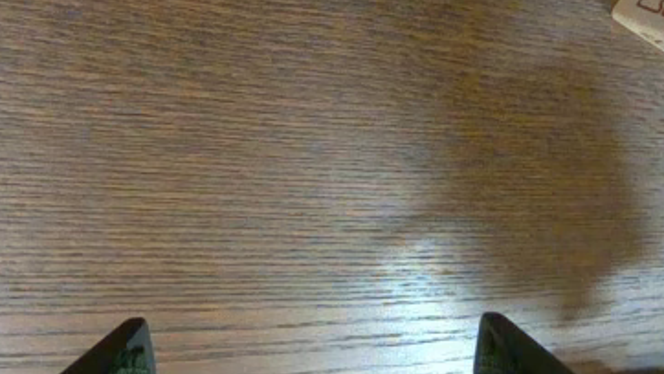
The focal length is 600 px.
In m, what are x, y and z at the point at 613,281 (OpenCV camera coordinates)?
(0.095, 0.031, 0.205)

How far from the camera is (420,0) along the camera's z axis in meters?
0.139

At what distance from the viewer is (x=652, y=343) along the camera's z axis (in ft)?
0.746

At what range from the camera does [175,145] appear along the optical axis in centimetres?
14.5

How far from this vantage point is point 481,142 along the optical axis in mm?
164

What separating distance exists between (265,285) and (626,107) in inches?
4.49

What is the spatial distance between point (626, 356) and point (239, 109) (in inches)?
6.95

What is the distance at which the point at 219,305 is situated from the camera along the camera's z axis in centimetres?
17.4

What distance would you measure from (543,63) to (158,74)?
9.8 centimetres

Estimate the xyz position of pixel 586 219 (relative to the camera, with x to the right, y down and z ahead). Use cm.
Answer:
(7.8, 1.0, 18.7)

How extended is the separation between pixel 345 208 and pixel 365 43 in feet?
0.155

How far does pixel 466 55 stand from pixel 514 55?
13 mm

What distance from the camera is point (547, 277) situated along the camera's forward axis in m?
0.197

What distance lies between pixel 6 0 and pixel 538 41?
0.125 m

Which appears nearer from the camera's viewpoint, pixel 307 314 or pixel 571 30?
pixel 571 30

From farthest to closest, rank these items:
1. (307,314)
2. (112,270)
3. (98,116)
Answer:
(307,314) > (112,270) > (98,116)

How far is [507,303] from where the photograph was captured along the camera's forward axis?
19.9 cm

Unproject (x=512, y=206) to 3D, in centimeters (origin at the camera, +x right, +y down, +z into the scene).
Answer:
(5.3, 0.5, 17.8)

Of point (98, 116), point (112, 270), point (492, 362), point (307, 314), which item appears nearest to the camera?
point (492, 362)

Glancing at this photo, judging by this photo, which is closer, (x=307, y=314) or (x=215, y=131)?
(x=215, y=131)

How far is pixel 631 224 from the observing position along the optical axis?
193mm

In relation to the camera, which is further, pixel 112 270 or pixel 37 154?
pixel 112 270

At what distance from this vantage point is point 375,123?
0.503ft
